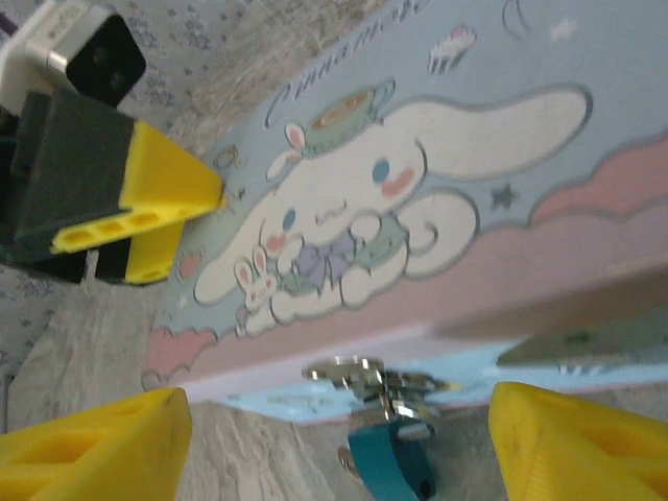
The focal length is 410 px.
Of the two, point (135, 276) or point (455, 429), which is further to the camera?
point (135, 276)

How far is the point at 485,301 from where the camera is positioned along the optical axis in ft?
0.23

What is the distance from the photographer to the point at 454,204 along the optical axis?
0.280 ft

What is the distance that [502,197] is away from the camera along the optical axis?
0.256ft

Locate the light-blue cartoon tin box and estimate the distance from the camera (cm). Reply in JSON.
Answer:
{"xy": [438, 209], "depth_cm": 8.8}

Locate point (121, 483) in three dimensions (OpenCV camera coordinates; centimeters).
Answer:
(-3.5, 3.9, 6.7)

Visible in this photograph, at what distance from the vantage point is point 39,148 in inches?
5.64

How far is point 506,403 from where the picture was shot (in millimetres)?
86

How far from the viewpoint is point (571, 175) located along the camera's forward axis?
7.0cm

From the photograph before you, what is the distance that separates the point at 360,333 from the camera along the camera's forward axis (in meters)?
0.09

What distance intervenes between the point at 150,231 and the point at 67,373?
30.7 cm

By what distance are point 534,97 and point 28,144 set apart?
0.17m

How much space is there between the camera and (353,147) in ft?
0.40

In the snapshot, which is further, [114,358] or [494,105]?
[114,358]

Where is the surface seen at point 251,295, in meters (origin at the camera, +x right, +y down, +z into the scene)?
(-0.025, 0.013, 0.121)

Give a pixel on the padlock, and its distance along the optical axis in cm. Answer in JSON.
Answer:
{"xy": [391, 472], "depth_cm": 11.1}

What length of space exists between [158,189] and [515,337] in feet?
0.42

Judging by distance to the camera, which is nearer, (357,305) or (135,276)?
(357,305)

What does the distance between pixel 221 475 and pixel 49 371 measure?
0.37 m
